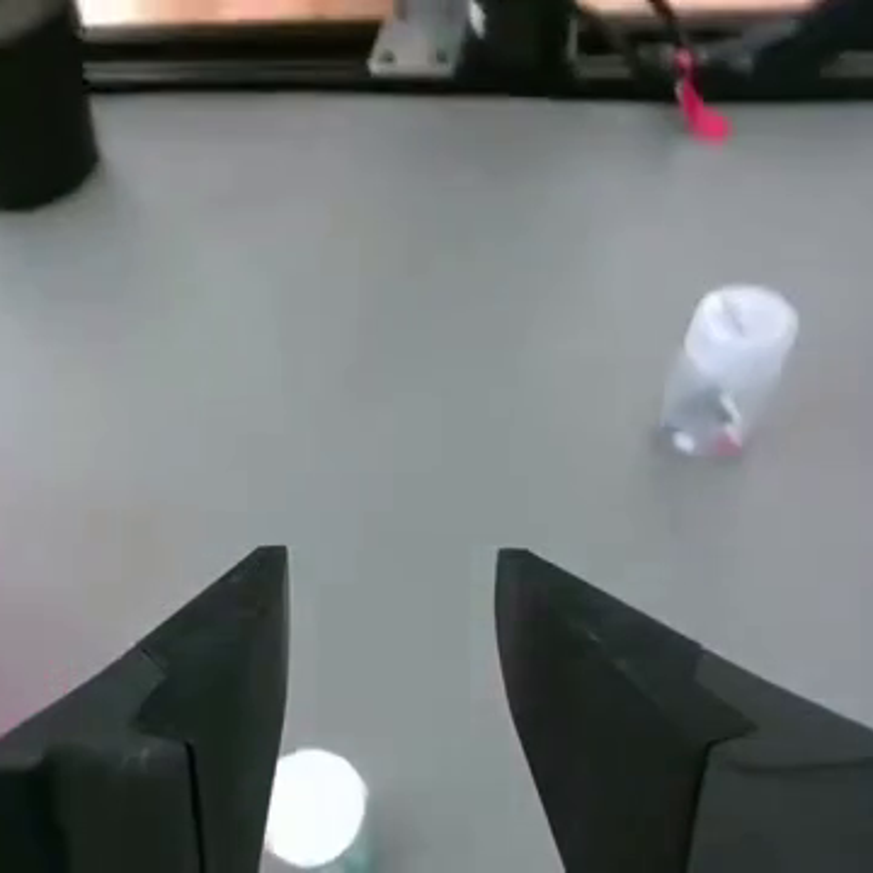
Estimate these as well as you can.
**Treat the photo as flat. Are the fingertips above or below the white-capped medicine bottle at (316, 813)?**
above

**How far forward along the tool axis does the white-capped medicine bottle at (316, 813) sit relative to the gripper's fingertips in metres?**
0.043

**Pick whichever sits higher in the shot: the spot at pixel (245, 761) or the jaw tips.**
the jaw tips

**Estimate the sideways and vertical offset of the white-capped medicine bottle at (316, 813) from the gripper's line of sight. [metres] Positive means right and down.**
[-0.012, +0.085]

